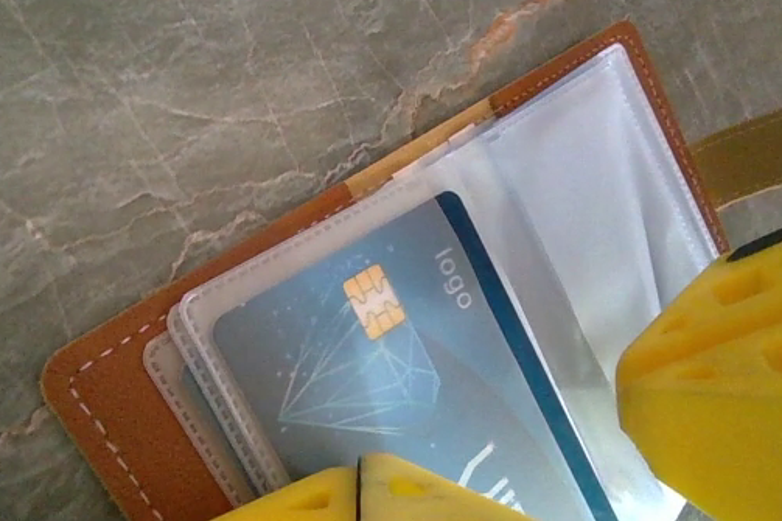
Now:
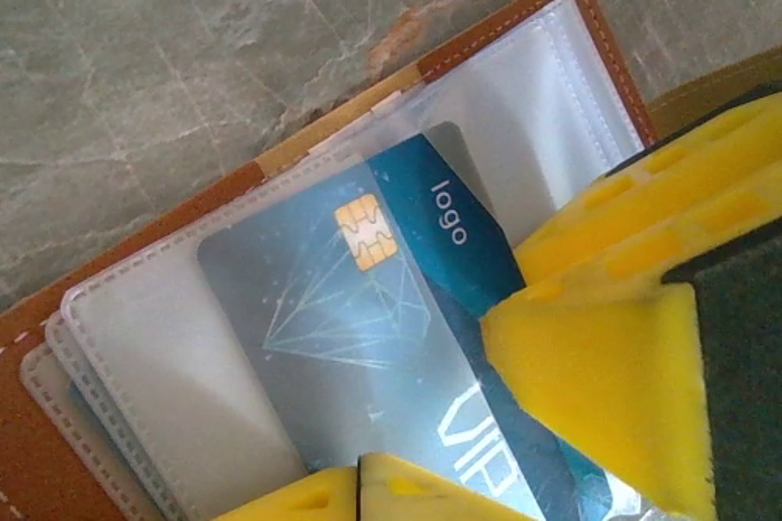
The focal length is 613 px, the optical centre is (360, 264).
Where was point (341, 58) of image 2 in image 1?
[447, 52]
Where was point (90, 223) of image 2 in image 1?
[248, 174]
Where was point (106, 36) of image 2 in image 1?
[265, 15]
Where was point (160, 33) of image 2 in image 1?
[307, 16]
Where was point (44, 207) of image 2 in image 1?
[213, 156]
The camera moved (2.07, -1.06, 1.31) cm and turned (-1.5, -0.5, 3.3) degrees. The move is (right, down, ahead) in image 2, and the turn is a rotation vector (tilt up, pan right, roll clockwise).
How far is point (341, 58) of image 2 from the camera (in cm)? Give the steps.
Match in image 1: (447, 52)
Lens distortion: small
Corrected for the turn = (447, 52) rotated by (1.5, 0.5, -3.3) degrees = (440, 29)
Shift in x = 440 − 341 = 99 px
Pixels from centre = 440 − 360 = 80 px
Depth = (focal length × move right − pixels from centre × move ahead) ÷ shift = (613 × 2.07 − 80 × 1.31) ÷ 99 = (1268.91 − 104.8) ÷ 99 = 1164.11 ÷ 99 = 11.8 cm
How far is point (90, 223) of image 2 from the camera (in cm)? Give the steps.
Match in image 1: (248, 174)
Lens distortion: small
Corrected for the turn = (248, 174) rotated by (1.5, 0.5, -3.3) degrees = (248, 164)
Shift in x = 248 − 90 = 158 px
Pixels from centre = 248 − 360 = -112 px
Depth = (focal length × move right − pixels from centre × move ahead) ÷ shift = (613 × 2.07 − (-112) × 1.31) ÷ 158 = (1268.91 − (-146.72)) ÷ 158 = 1415.63 ÷ 158 = 9.0 cm
